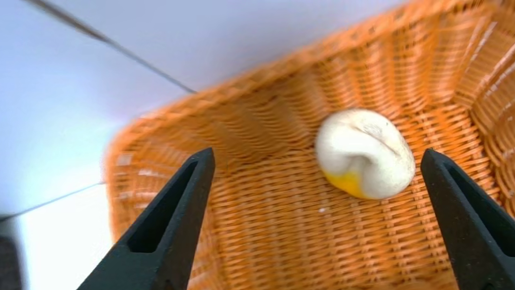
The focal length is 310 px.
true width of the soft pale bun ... 5.7 cm
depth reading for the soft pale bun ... 19.1 cm
